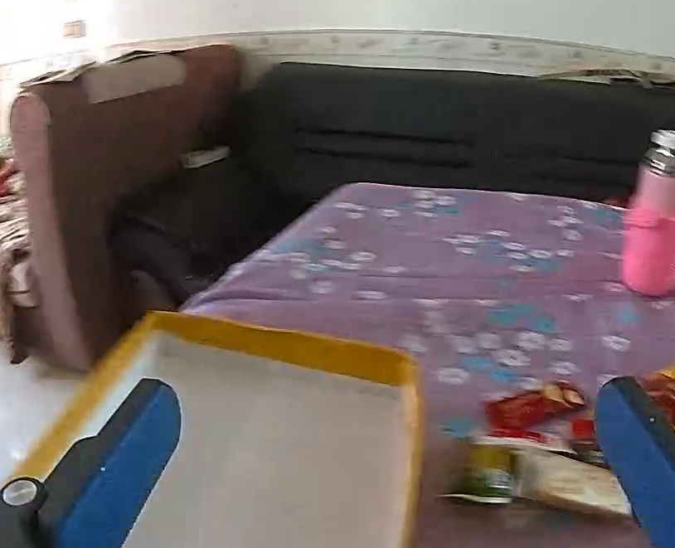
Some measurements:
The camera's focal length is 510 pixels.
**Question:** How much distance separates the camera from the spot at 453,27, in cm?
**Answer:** ~159.4 centimetres.

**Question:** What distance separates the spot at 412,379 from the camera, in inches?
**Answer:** ~13.7 inches.

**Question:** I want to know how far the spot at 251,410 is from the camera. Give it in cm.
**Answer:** ~36.5 centimetres.

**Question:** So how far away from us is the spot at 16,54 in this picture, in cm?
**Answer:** ~230.4 centimetres.

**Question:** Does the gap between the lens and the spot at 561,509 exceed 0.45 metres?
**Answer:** No.

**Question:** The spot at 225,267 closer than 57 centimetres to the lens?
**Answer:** No.

